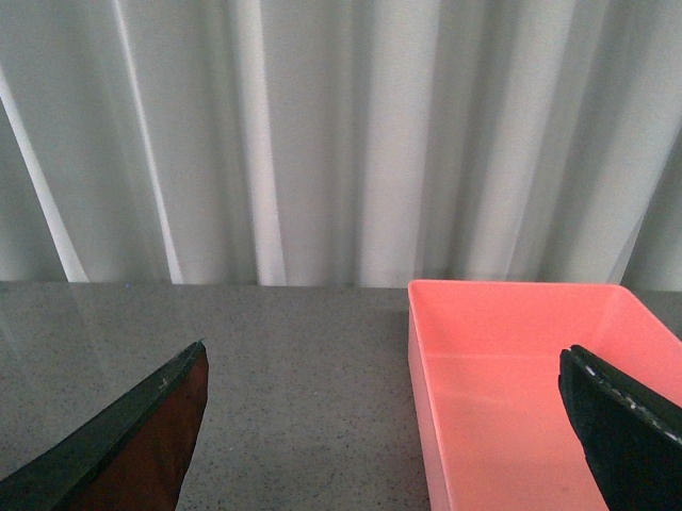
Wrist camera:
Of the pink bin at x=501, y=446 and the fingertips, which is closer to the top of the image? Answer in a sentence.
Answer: The fingertips are nearer the top of the image than the pink bin at x=501, y=446.
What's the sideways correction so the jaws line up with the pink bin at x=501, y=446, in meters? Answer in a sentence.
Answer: The sideways correction needed to align the end effector with the pink bin at x=501, y=446 is 0.146 meters right.
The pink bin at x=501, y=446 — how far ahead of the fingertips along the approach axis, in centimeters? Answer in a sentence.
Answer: Looking down the gripper's axis, the fingertips are behind the pink bin at x=501, y=446 by 18.7 centimeters.
